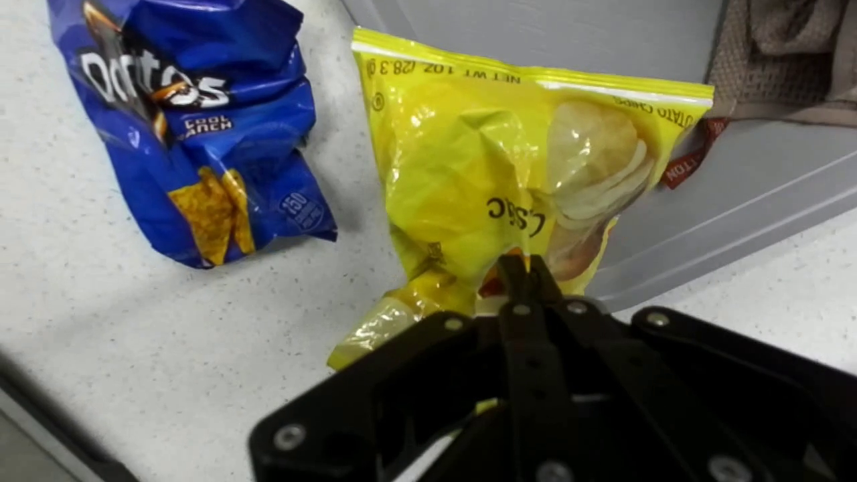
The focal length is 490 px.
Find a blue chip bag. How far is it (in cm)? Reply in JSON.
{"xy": [185, 65], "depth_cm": 19.2}
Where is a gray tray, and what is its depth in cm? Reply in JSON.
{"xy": [772, 185], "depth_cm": 25.9}
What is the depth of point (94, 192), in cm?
26.2
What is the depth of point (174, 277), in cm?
28.4
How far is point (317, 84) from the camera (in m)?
0.240
